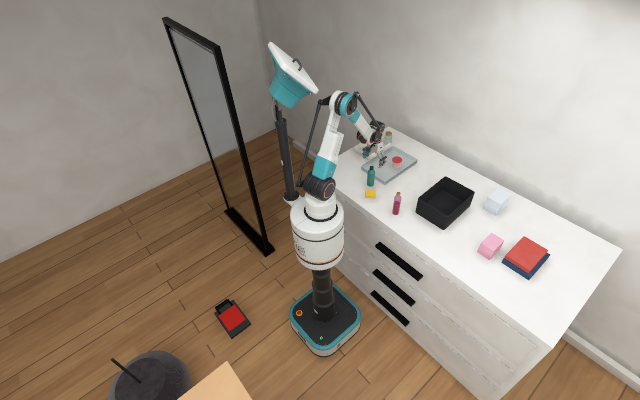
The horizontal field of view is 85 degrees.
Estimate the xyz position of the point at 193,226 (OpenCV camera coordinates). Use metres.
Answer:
(-1.317, 0.276, 3.653)

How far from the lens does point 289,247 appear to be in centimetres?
339.9

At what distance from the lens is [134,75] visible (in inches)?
131.77

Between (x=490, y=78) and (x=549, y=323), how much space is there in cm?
145.2

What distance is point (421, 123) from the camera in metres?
2.819

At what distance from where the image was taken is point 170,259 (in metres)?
3.368

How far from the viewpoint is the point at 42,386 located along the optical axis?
260.4 cm

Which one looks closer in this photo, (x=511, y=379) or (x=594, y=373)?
(x=511, y=379)

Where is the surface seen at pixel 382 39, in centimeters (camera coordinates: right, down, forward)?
(48.2, -123.7, 270.5)

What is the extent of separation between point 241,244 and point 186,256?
0.530 metres

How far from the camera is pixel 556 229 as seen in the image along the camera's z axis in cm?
212.0

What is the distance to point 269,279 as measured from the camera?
315.7 cm

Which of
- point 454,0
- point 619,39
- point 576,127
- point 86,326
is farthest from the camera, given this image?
point 86,326

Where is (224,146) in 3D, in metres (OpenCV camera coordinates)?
(-0.753, -0.422, 2.768)

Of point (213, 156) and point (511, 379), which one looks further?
point (213, 156)

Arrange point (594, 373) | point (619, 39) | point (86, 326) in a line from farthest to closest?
point (86, 326) > point (594, 373) > point (619, 39)

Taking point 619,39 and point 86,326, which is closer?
point 619,39

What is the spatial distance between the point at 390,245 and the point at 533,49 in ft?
4.522

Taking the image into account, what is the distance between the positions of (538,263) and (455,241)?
43.6 centimetres

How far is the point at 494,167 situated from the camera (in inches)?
98.36

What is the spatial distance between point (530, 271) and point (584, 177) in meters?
0.692

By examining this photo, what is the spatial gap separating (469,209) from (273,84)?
1493mm

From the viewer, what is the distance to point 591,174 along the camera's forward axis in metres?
2.023
